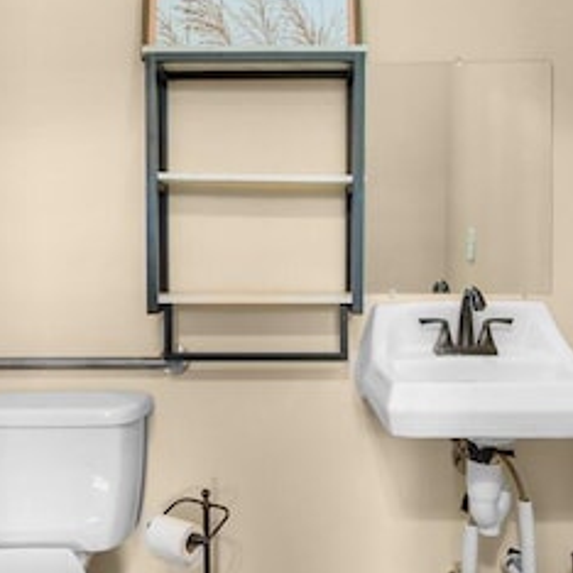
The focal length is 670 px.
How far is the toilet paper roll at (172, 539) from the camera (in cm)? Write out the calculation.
Opposite edges: (143, 537), (201, 537)
Real size ≈ 13.4 cm
Size in the image = 201 - 143 = 58 px
Distance = focal length * real size / size in the image = 670 * 13.4 / 58 = 154.8 cm
